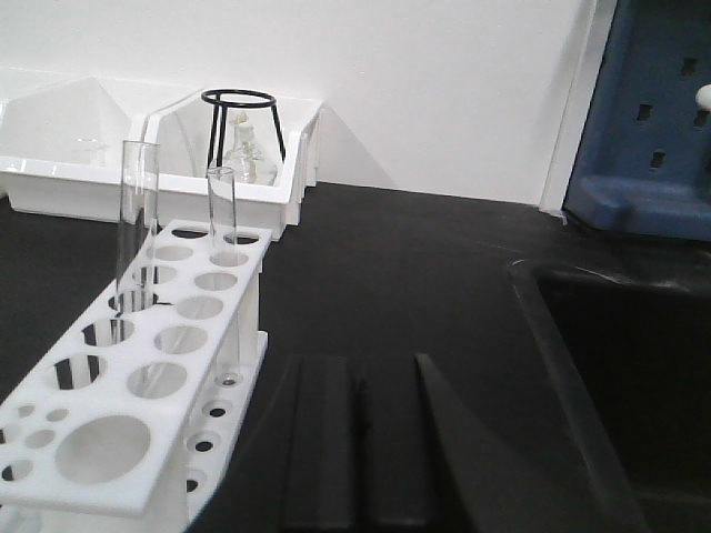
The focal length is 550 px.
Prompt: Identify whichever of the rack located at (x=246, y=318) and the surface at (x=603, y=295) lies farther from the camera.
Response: The farther one is the surface at (x=603, y=295).

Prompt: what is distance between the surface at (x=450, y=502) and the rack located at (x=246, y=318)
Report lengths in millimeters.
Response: Looks like 293 millimeters.

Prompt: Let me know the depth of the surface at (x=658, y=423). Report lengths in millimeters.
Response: Roughly 639 millimeters from the viewpoint.

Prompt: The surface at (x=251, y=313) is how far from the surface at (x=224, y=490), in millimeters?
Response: Roughly 285 millimeters.

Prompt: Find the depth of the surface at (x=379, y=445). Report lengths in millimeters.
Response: Its depth is about 86 millimeters.

